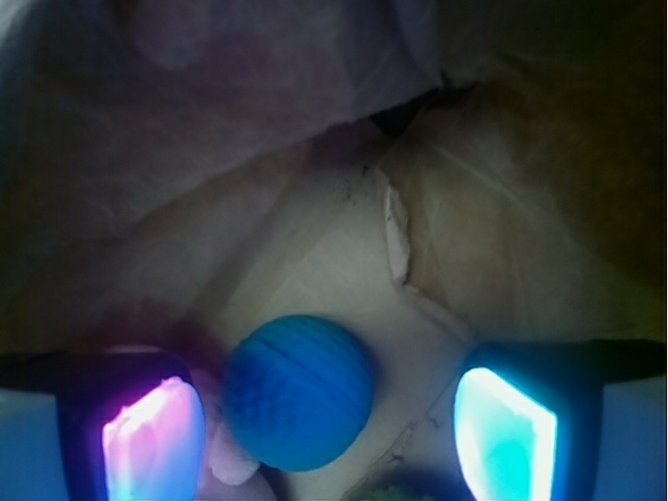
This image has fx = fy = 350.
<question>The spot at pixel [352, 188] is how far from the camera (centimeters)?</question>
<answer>12.1 centimeters</answer>
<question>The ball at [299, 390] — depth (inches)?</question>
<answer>3.2 inches</answer>
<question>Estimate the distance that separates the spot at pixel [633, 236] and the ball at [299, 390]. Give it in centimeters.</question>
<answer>11.7 centimeters</answer>
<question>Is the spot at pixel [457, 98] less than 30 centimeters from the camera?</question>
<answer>yes</answer>
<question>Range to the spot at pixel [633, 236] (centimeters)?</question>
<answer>10.4 centimeters</answer>
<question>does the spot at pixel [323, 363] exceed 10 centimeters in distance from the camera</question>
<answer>no</answer>
